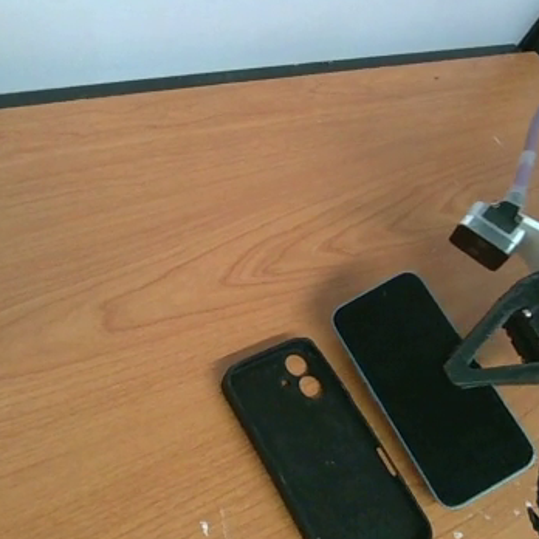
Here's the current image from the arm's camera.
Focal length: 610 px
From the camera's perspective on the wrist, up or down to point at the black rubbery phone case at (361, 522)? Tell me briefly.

That's a move down.

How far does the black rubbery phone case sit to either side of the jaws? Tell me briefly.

Roughly 70 mm right.

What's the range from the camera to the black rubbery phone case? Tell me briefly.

360 mm or so.

